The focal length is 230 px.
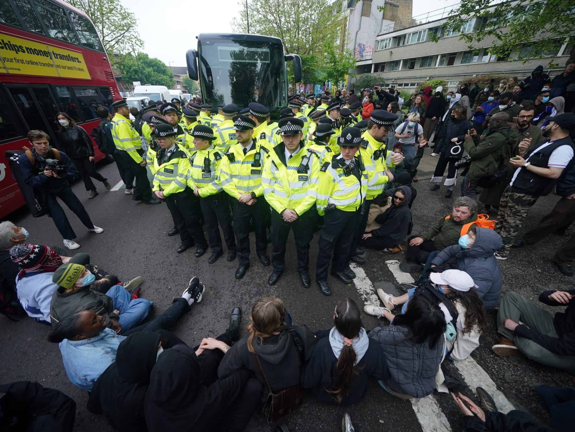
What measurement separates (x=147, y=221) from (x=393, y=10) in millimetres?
50945

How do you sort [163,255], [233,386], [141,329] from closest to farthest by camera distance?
[233,386], [141,329], [163,255]

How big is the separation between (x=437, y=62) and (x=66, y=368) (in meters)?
38.2

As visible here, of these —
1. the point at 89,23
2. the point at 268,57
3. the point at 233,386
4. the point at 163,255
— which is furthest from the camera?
the point at 89,23

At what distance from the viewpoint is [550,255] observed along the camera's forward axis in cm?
400

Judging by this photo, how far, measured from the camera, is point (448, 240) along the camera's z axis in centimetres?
342

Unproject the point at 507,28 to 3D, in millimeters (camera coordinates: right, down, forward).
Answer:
(21505, -18272, 22324)

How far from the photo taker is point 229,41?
19.5ft

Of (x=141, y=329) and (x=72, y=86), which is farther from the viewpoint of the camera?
(x=72, y=86)

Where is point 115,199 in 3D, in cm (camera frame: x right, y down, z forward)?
(-477, -46, 636)

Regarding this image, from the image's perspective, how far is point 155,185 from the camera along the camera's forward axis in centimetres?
387

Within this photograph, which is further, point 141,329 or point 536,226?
point 536,226

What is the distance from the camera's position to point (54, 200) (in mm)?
4187

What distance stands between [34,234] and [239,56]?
249 inches

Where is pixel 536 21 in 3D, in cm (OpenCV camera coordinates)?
(801, -625, 735)

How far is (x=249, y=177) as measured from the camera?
3298 mm

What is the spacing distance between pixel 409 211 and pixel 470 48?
30.8 ft

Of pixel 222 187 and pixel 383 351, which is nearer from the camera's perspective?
pixel 383 351

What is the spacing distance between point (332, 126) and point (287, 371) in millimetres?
3320

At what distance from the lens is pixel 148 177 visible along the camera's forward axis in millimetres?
5559

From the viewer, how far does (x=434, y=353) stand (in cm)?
193

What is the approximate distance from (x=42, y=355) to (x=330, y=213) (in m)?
3.84

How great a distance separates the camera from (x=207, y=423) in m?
1.61
